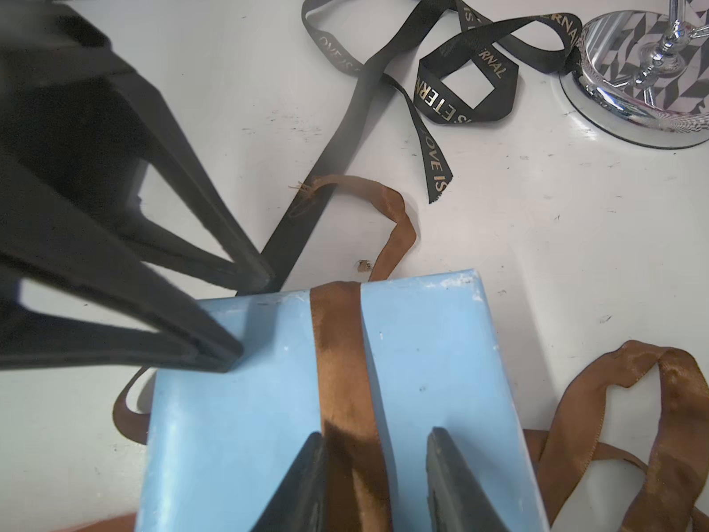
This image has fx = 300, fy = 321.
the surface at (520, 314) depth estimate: 8 in
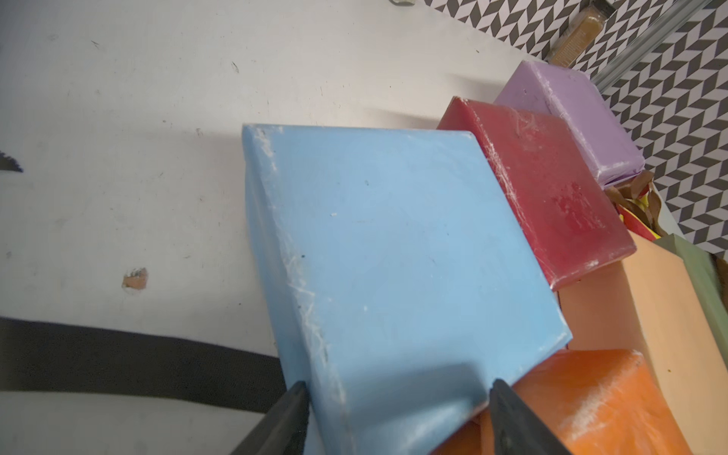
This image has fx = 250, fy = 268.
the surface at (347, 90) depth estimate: 10 in
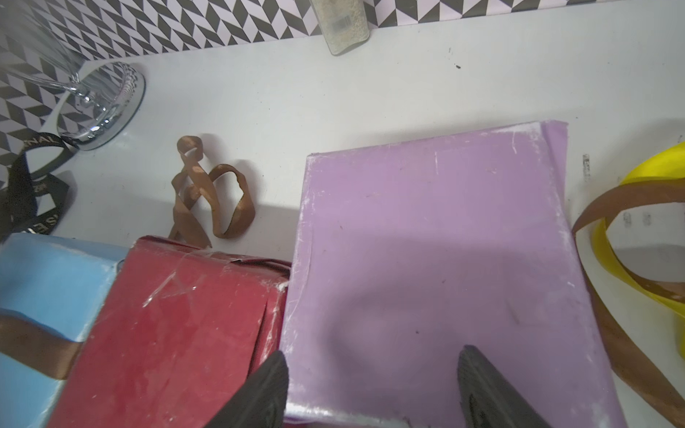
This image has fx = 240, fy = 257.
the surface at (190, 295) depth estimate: 6 in
